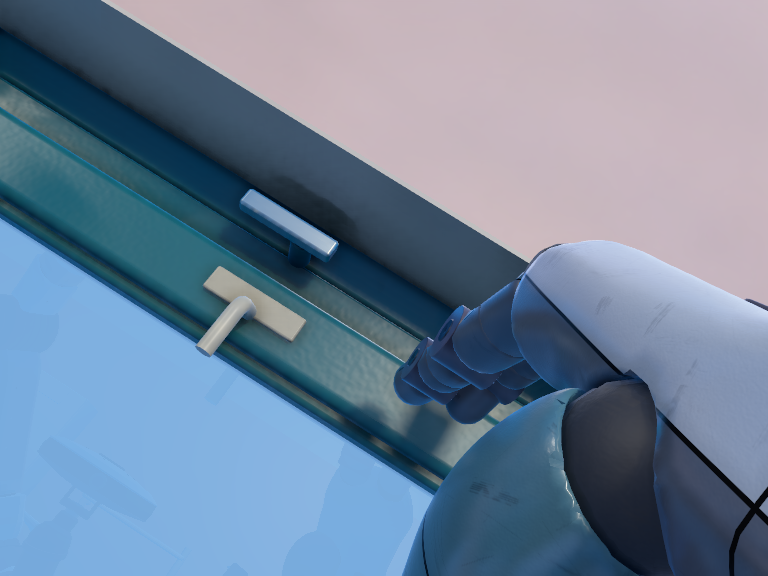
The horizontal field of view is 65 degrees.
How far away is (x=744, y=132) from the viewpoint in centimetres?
34.7

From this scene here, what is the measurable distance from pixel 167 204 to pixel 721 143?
308 mm

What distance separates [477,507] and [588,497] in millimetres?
18

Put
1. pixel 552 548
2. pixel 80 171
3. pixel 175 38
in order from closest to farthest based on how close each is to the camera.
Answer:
pixel 552 548 → pixel 175 38 → pixel 80 171

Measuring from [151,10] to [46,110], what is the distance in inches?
3.77

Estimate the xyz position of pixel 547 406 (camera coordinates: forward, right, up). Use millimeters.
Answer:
(100, 27, -20)

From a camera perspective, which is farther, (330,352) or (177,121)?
(177,121)

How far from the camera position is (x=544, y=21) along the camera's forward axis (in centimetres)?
35.0

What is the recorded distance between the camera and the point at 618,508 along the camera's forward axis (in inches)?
3.38

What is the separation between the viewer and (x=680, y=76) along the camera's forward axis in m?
0.355

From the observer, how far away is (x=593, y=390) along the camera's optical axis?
10.4cm

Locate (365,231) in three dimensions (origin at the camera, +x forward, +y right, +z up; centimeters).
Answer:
(32.4, -1.0, 3.0)

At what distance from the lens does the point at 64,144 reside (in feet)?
1.085

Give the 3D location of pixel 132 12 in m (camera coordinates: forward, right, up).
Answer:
(0.287, -0.119, 0.131)

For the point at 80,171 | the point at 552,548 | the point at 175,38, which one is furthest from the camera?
the point at 80,171

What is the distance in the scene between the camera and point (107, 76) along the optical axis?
33.5cm

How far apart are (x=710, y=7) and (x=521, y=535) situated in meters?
0.416

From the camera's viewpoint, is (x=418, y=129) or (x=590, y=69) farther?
(x=590, y=69)

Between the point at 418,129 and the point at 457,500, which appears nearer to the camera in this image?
the point at 457,500

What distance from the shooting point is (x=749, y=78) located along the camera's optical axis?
0.369m

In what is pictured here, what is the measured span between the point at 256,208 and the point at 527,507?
0.788 feet

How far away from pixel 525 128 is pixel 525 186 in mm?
37

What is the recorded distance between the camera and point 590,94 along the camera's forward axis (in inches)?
13.07
